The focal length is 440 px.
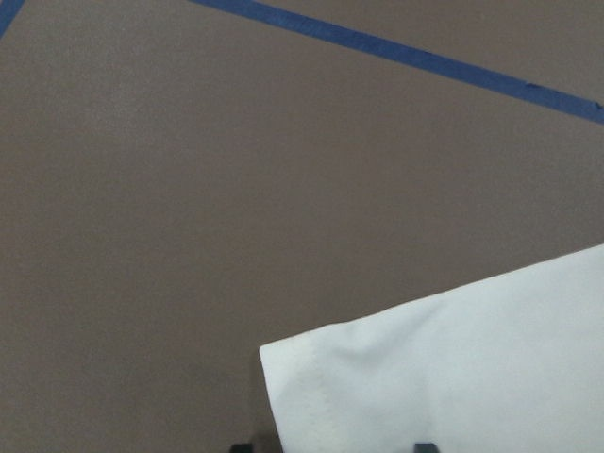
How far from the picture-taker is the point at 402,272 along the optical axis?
0.170 meters

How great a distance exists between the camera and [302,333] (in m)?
0.163

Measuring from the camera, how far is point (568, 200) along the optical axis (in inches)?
7.03

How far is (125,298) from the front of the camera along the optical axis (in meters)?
0.167

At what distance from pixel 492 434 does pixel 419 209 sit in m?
0.085

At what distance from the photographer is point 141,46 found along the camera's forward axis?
19.8cm

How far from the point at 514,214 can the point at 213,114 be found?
0.131 meters

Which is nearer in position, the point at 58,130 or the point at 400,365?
the point at 400,365

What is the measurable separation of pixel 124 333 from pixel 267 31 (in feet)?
0.470

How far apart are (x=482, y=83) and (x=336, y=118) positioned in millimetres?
67

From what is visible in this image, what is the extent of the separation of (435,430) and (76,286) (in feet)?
0.466

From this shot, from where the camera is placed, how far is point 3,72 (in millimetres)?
194

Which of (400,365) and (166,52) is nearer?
(400,365)

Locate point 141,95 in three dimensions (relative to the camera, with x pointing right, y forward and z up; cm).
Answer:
(-7.0, 19.1, 5.8)

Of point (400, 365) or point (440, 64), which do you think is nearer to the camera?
point (400, 365)

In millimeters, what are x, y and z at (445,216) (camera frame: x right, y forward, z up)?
(58, 176, 5)

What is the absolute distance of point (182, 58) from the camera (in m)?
0.196

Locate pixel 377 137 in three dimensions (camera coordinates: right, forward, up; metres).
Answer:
(0.032, 0.186, 0.039)

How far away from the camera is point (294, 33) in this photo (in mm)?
200

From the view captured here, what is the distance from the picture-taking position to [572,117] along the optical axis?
0.189 meters

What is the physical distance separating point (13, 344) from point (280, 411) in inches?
4.01
